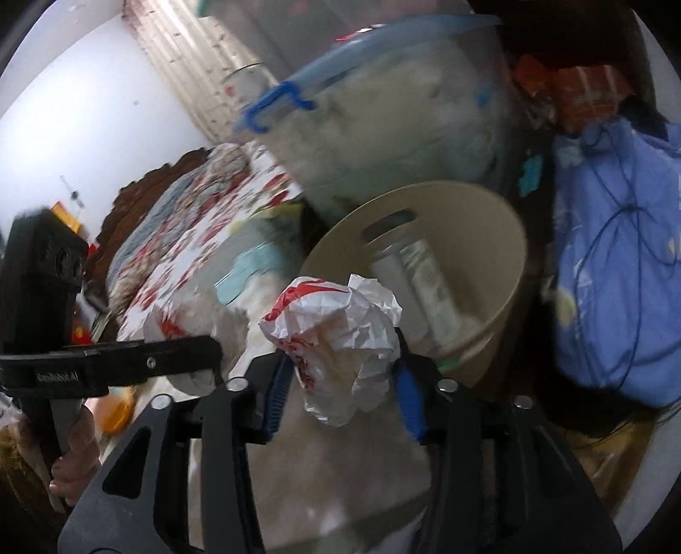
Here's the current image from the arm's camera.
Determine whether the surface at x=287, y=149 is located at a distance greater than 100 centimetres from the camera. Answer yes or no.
No

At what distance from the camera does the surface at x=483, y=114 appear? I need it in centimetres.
29.3

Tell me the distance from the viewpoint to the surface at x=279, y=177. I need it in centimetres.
91.1

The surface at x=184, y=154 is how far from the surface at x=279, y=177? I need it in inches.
73.0

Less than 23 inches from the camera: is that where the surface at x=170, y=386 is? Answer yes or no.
Yes

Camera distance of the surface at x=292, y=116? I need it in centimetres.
35.0

